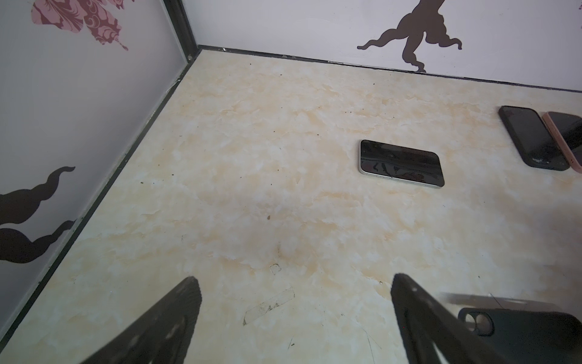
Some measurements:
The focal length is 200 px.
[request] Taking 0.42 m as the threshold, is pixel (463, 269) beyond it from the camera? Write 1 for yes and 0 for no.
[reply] 0
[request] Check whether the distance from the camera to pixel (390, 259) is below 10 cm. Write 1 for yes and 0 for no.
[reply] 0
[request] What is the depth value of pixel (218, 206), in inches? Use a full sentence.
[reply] The estimated depth of pixel (218, 206) from the camera is 12.6 in.
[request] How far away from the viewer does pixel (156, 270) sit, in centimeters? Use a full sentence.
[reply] The camera sees pixel (156, 270) at a depth of 27.2 cm.
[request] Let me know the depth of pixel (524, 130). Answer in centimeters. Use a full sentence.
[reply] The z-distance from the camera to pixel (524, 130) is 41.5 cm.
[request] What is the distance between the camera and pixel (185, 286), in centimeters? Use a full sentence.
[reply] Relative to the camera, pixel (185, 286) sits at a depth of 8.5 cm.
